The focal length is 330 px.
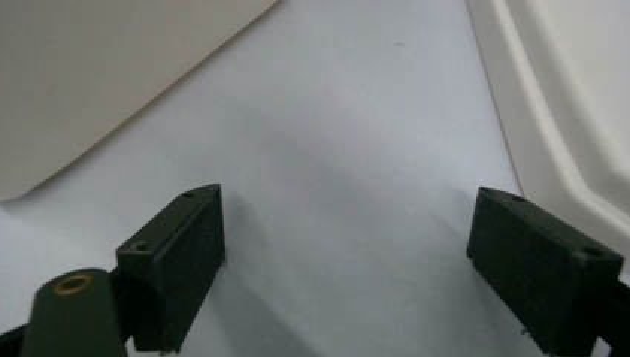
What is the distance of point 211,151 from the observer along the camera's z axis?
0.407 feet

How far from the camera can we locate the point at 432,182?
0.116m

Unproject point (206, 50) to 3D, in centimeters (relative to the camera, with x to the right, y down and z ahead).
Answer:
(-4.5, -5.4, 13.6)

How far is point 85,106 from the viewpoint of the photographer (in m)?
0.105

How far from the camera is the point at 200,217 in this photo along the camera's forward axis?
77 mm

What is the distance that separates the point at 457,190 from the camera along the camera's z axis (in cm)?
11.5

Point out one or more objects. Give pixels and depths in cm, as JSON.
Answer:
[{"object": "bin wall", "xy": [102, 73], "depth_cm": 10.2}]

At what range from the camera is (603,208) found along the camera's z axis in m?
0.090

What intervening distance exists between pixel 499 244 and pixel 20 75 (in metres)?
0.128

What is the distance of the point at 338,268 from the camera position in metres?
0.103

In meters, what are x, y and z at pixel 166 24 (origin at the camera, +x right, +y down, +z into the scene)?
(-0.051, -0.053, 0.112)

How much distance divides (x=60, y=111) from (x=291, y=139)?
0.245 feet

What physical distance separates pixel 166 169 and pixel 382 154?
8.1 centimetres

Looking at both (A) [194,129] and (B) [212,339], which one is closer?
(B) [212,339]

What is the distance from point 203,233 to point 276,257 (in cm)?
3.2

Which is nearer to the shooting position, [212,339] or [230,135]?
[212,339]

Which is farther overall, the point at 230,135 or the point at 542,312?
the point at 230,135

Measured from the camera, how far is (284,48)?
14.9 centimetres
